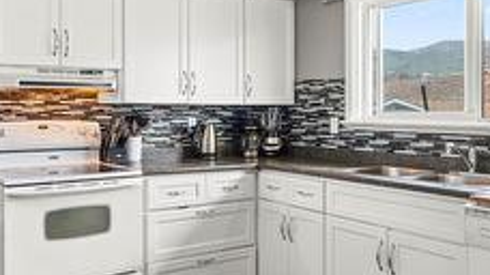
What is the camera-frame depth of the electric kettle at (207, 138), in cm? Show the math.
Edge pixels: (206, 120), (206, 157)
Physical size parallel to the image plane ≈ 26.6 cm
Apparent size = 157 - 120 = 37 px
Focal length ≈ 520 px
Depth = focal length · physical size / apparent size = 520 · 26.6 / 37 = 373.8 cm
